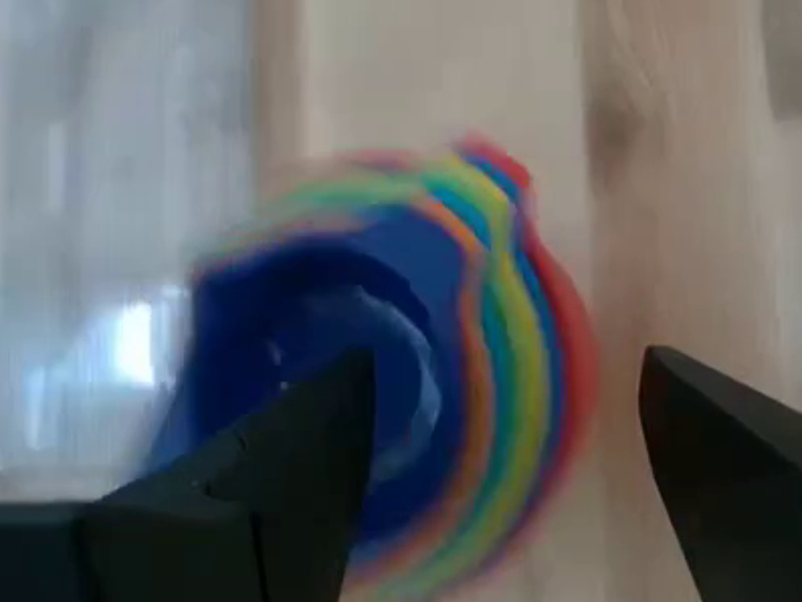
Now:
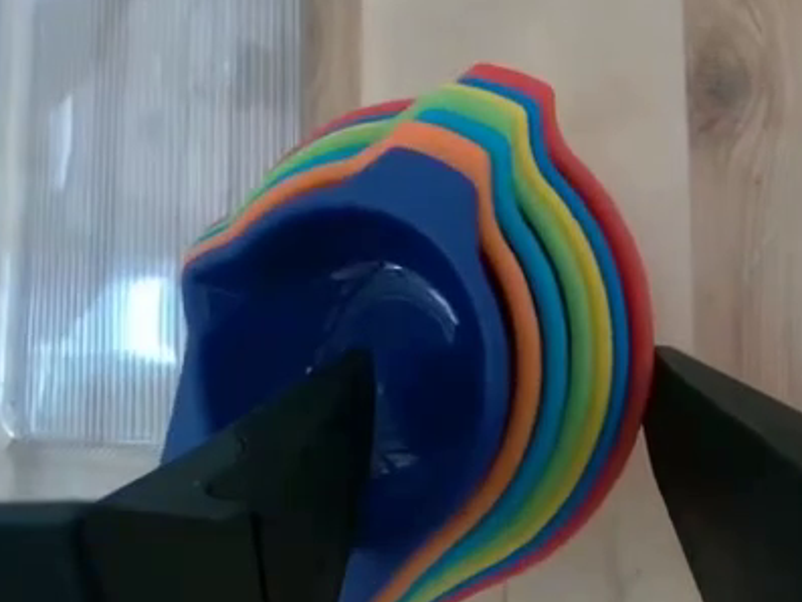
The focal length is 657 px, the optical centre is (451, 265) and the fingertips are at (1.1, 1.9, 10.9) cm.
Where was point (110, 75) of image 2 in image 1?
[84, 115]
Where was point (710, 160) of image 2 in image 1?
[608, 197]
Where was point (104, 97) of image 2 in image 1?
[78, 135]
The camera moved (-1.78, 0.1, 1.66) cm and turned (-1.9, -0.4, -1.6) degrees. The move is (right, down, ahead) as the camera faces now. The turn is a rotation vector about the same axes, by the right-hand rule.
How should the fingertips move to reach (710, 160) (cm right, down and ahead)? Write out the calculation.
In image 1: (608, 197)
Lens distortion: small
Without the rotation = (608, 197) rotated by (1.9, 0.4, 1.6) degrees = (616, 179)
Parallax in x = 616 − 710 = -94 px
Pixels from centre = 616 − 451 = 165 px
Depth = (focal length × move right − pixels from centre × move ahead) / parallax = (657 × (-1.78) − 165 × 1.66) / (-94) = (-1169.46 − 273.9) / (-94) = -1443.36 / (-94) = 15.4 cm
Right of the camera = (x − centre x) × depth / focal length = (710 − 451) × 15.4 / 657 = 6.1 cm
Down from the camera = (y − centre y) × depth / focal length = (160 − 265) × 15.4 / 657 = -2.5 cm
From the fingertips = (right, down, depth) − fingertips = (6.1, -2.5, 15.4) − (1.1, 1.9, 10.9) = (5.0, -4.4, 4.5) cm
Is that point where the fingertips would close? no
